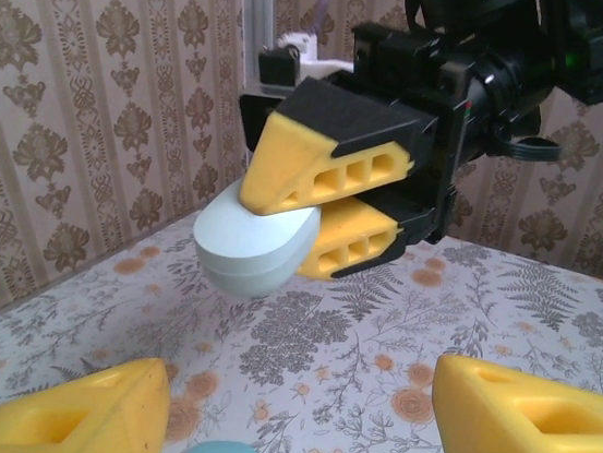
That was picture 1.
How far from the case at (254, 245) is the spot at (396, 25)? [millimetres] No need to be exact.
630 mm
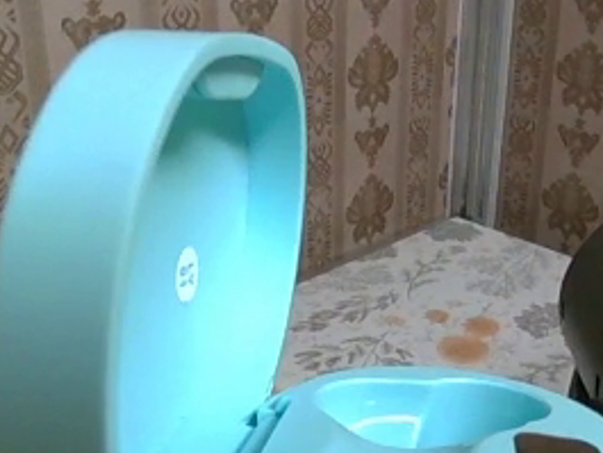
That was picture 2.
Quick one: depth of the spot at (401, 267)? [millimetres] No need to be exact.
819 mm
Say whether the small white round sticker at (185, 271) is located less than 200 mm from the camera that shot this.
Yes
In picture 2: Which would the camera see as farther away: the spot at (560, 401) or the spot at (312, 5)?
The spot at (312, 5)
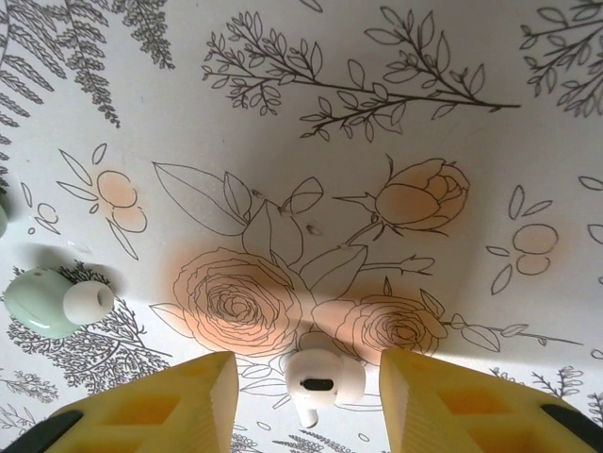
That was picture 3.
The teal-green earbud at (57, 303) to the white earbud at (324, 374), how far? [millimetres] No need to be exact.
75 mm
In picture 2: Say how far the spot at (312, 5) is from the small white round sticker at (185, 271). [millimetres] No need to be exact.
699 mm
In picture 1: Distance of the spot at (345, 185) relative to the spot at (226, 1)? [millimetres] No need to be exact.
681 mm
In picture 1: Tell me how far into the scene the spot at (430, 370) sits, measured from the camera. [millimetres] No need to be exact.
441 mm
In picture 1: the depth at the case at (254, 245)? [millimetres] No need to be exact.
147 mm
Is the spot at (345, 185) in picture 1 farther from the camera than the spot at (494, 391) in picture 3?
Yes
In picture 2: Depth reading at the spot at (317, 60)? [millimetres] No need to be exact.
782 mm
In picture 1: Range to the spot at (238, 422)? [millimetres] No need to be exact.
378 mm
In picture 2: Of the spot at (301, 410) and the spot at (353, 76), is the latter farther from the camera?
Yes
